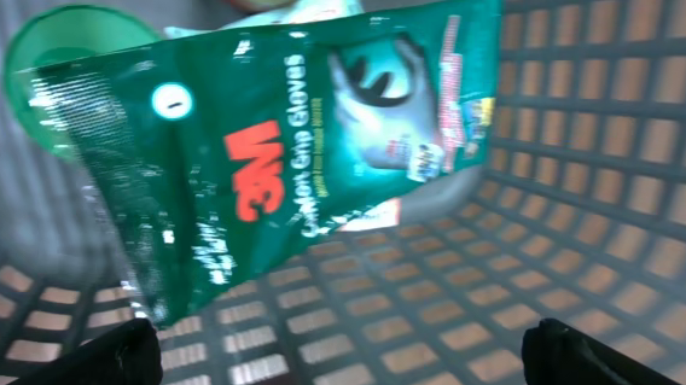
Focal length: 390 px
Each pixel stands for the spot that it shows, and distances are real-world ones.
The spot at pixel 145,114 lies at a distance from the spot at pixel 667,13 of about 11.1 inches.
The spot at pixel 667,13 lies at roughly 8.7 inches from the camera.
Between the spot at pixel 647,192 and the spot at pixel 309,99, the nearer to the camera turns out to be the spot at pixel 309,99.
A string stretched from the spot at pixel 510,108 to the spot at pixel 309,99 would measure 7.8 inches.
From the viewpoint of this photo, the spot at pixel 145,114 is 6.4 inches away.
In this image, the depth of the spot at pixel 510,108 is roughly 12.9 inches.
